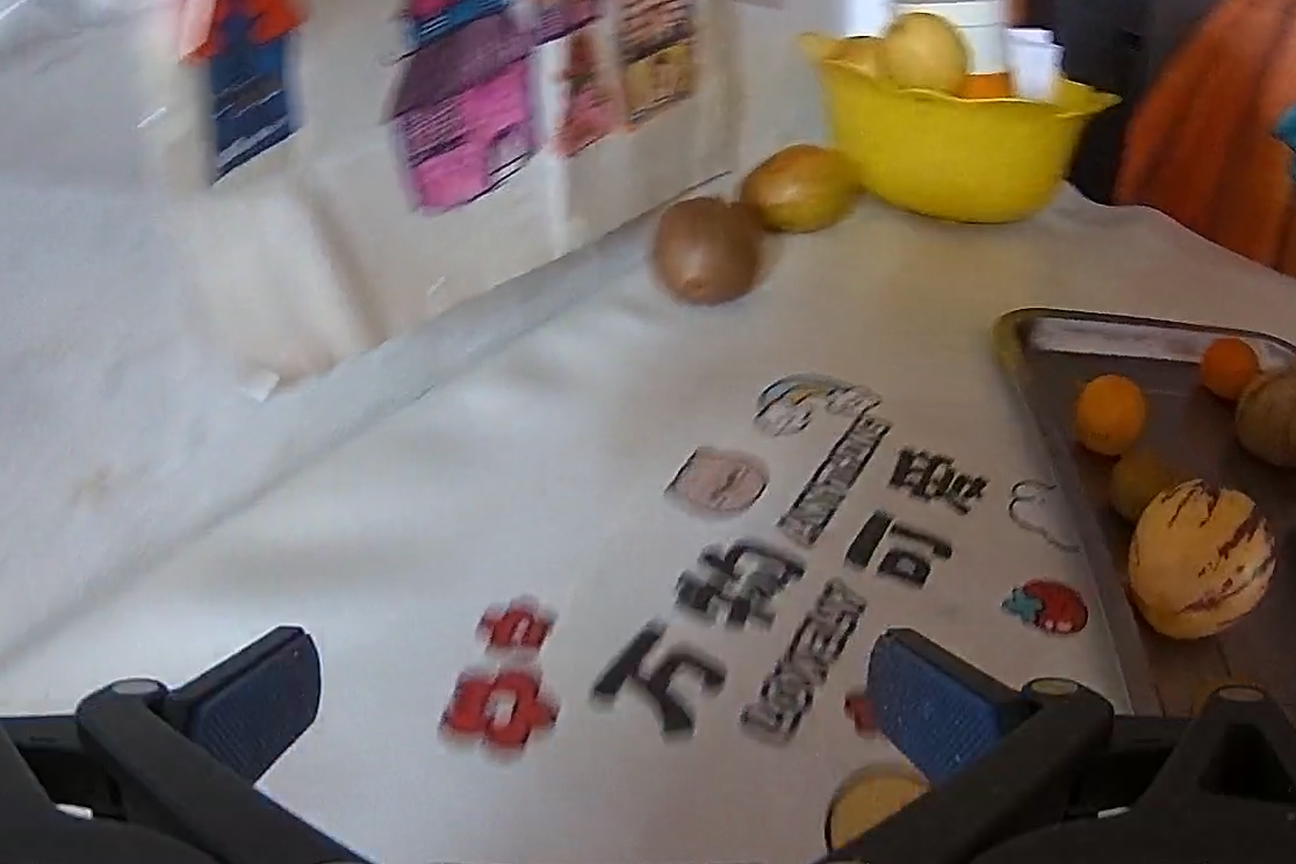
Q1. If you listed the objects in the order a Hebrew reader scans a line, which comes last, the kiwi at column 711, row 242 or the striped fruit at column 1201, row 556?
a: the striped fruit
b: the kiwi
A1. b

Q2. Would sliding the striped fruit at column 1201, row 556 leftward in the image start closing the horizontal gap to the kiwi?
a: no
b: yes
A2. b

